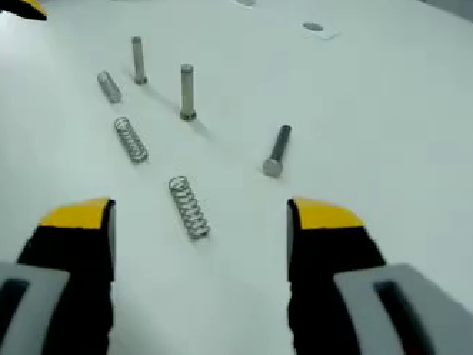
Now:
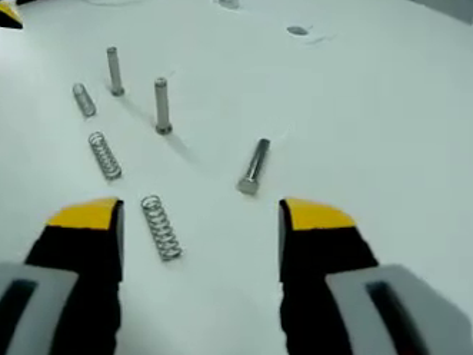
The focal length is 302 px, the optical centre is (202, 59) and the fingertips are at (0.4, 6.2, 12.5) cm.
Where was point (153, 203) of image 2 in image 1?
[181, 184]
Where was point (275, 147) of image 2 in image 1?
[296, 133]
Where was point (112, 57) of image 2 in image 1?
[136, 47]
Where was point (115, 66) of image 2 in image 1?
[139, 55]
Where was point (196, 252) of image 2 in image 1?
[221, 233]
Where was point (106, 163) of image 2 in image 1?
[132, 147]
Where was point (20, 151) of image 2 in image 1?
[44, 137]
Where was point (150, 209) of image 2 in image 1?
[178, 190]
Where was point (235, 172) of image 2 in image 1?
[258, 156]
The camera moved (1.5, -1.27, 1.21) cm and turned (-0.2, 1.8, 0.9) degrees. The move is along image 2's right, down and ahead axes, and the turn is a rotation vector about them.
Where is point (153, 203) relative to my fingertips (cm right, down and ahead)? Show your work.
Same point in image 1: (181, 184)
Lens distortion: too large to triangulate
Depth ≈ 21.5 cm
Right of the camera ≈ -3.8 cm
Down from the camera ≈ 11.3 cm
Offset = (right, down, depth) - fingertips = (-3.8, 11.3, 21.5) - (0.4, 6.2, 12.5) = (-4.2, 5.1, 9.0) cm
Between the fingers? no
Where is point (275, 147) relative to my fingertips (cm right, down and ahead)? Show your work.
Same point in image 1: (296, 133)
Lens distortion: small
With the camera's turn undone = (296, 133) rotated by (0.2, -1.8, -0.9) degrees = (287, 130)
Shift in y = 130 - 147 = -17 px
Pixels from centre = 130 - 59 = 71 px
Depth = (focal length · move down - pixels from centre · move ahead) / shift = (302 · (-1.27) - 71 · 1.21) / (-17) = (-383.54 - 85.91) / (-17) = -469.45 / (-17) = 27.6 cm
Right of the camera ≈ 7.0 cm
Down from the camera ≈ 8.4 cm
Offset = (right, down, depth) - fingertips = (7.0, 8.4, 27.6) - (0.4, 6.2, 12.5) = (6.6, 2.2, 15.1) cm
Between the fingers? no
